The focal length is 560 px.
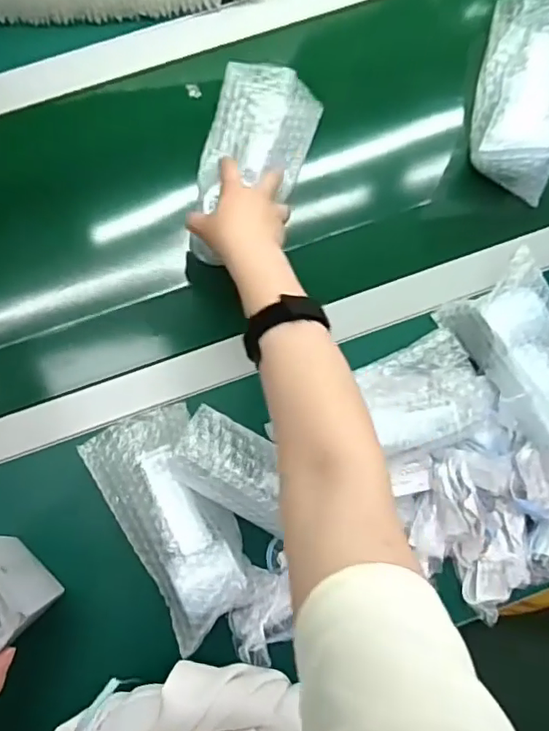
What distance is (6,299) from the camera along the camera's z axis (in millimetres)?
894

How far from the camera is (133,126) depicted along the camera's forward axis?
2.886 feet

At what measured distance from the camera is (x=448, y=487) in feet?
1.76

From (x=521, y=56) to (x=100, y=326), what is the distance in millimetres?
743

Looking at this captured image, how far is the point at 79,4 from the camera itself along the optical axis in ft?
1.96

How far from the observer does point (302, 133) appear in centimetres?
60.8

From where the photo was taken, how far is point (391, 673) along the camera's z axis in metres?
0.21

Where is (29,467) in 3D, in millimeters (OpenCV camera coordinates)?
(-241, 103, 510)

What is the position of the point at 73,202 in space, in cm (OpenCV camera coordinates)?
(-33.0, -25.1, 89.7)

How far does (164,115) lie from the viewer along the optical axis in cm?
89.4

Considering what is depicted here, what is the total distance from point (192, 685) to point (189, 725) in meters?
0.03

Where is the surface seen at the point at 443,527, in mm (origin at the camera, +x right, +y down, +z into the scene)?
(154, 158, 539)

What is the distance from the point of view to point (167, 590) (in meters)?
0.46

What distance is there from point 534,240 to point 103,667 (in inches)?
25.22

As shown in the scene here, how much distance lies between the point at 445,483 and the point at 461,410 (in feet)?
0.23

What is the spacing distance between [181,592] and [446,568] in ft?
0.87

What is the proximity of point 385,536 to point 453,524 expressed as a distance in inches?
11.27

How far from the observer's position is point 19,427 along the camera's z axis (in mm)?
543
